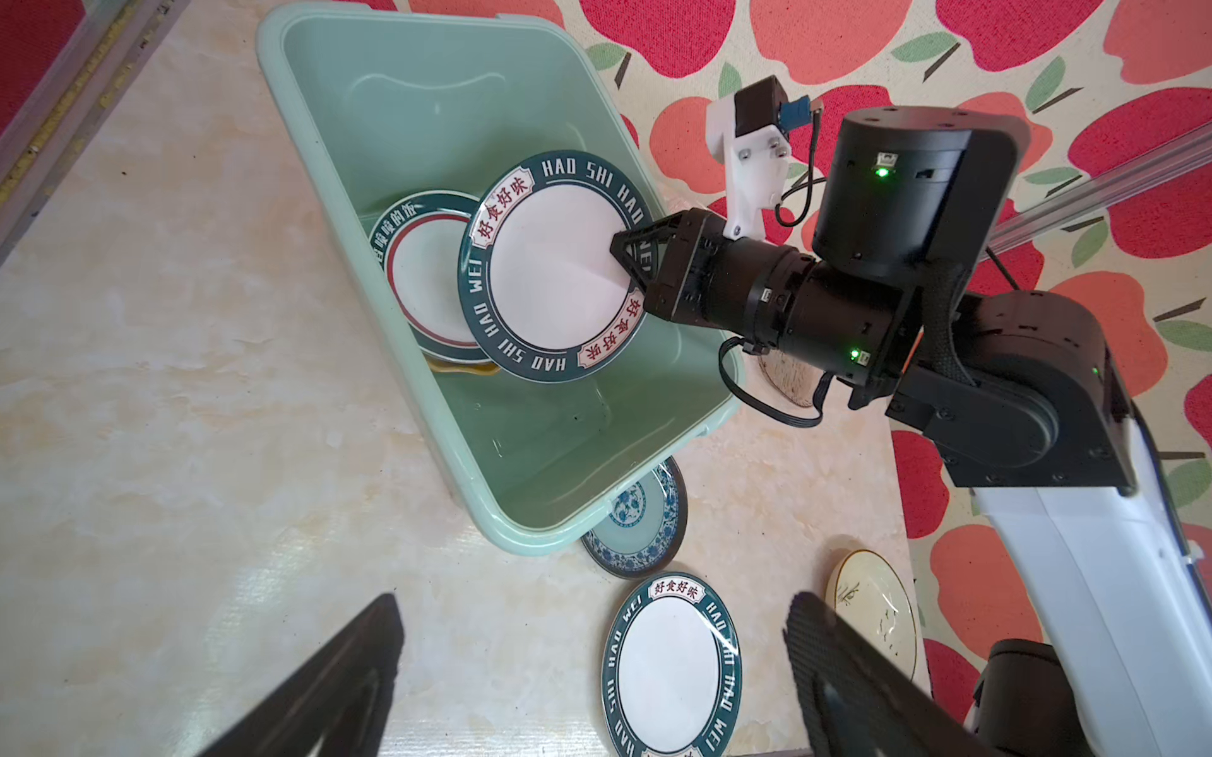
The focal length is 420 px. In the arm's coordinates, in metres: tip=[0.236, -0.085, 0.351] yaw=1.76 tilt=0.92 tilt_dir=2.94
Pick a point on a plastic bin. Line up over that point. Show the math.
Plastic bin: at (414, 101)
Where the gripper would land: (419, 561)
Offset right in the image ≈ -0.065 m
Offset up in the image ≈ 0.345 m
Image right, in the arm's axes = (cos(yaw), sin(yaw)) = (cos(1.76), sin(1.76)) = (-0.188, 0.982)
Image up, in the arm's axes = (-sin(yaw), cos(yaw)) = (-0.982, -0.188)
Move = offset right * image right + offset up * image up = -0.065 * (-0.188, 0.982) + 0.345 * (-0.982, -0.188) = (-0.327, -0.129) m
Target = tip + move = (0.236, -0.085) + (-0.327, -0.129) = (-0.091, -0.214) m
Length of the move = sqrt((-0.327)^2 + (-0.129)^2) = 0.352 m
Lined up before moving (within 0.02 m)? 0.352 >= 0.02, so no
